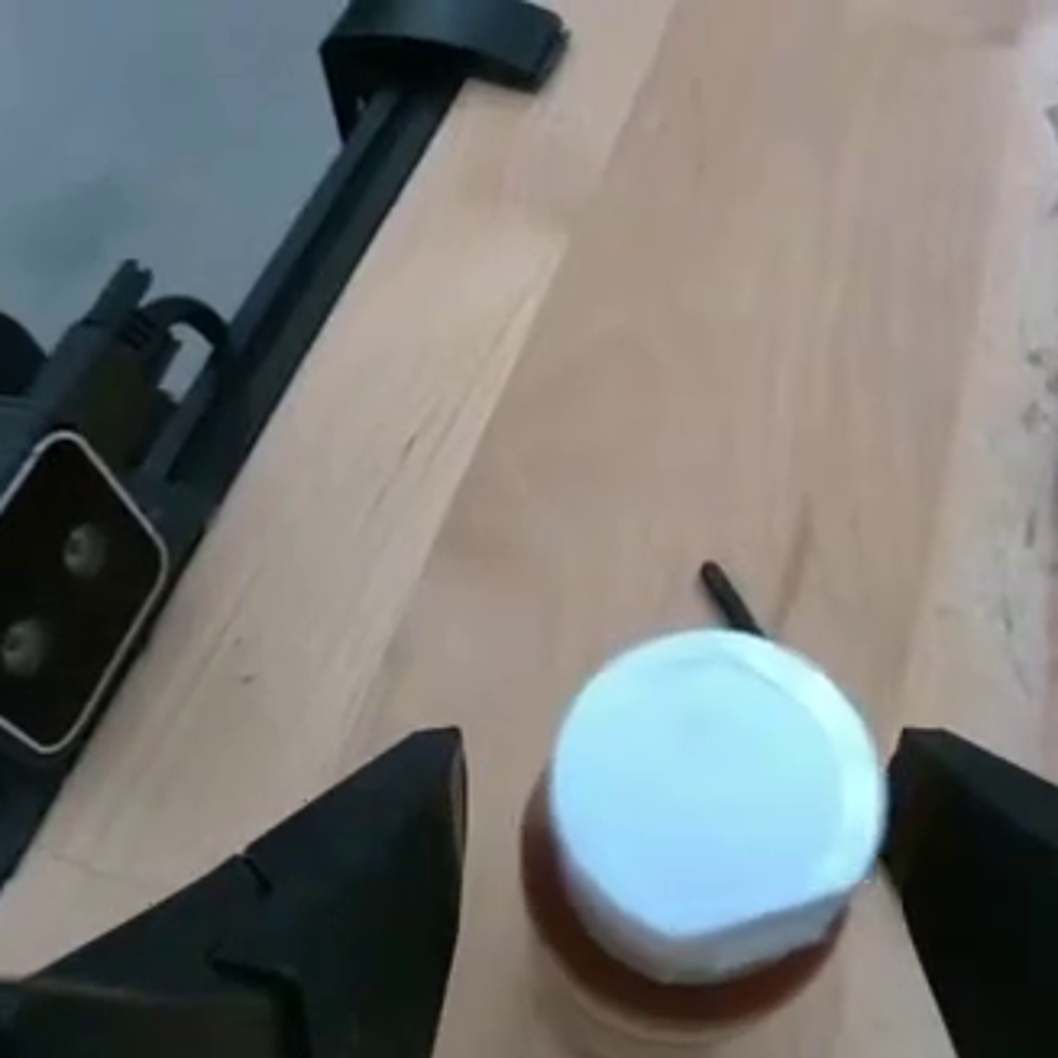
the white cap located at <713, 794> physical width ... 0.026 meters
